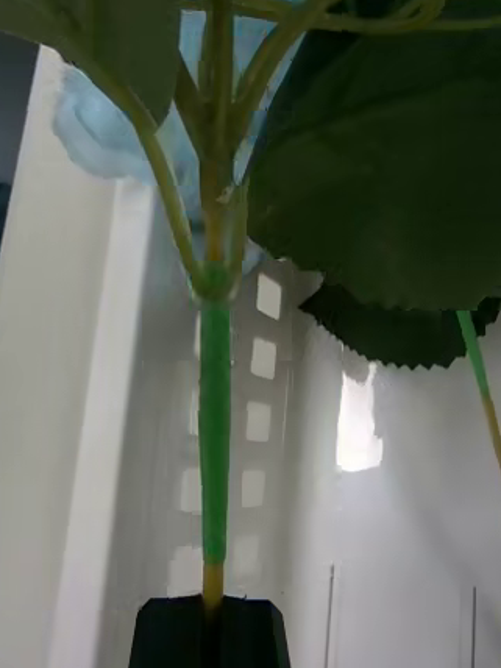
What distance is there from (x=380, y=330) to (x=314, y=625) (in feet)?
0.402

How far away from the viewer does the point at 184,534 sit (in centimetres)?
21.7

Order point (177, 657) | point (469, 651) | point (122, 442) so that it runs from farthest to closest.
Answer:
point (469, 651)
point (122, 442)
point (177, 657)

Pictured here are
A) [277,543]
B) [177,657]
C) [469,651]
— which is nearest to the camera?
[177,657]

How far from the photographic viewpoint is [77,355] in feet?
1.080

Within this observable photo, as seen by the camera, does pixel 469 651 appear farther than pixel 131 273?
Yes

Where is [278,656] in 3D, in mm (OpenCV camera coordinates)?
(4, 48, 93)

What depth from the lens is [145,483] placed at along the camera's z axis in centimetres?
19.7

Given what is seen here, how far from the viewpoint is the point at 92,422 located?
0.641 feet

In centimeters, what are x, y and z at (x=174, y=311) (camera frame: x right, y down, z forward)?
(-2.6, -0.8, 20.9)

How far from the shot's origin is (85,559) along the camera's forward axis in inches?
7.32

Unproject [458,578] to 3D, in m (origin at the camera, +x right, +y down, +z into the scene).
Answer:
(0.077, 0.091, 0.236)

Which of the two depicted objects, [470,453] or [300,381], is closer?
[470,453]

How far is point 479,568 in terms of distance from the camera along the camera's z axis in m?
0.233

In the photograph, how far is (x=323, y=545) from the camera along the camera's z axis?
25.7 centimetres

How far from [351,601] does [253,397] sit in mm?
90

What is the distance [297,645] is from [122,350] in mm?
148

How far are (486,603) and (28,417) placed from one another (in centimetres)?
23.9

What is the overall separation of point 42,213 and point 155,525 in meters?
0.228

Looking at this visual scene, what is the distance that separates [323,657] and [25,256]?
263 mm

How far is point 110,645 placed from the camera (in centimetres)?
18.2

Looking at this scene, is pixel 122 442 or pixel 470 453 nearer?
pixel 122 442

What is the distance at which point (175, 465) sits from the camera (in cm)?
21.1
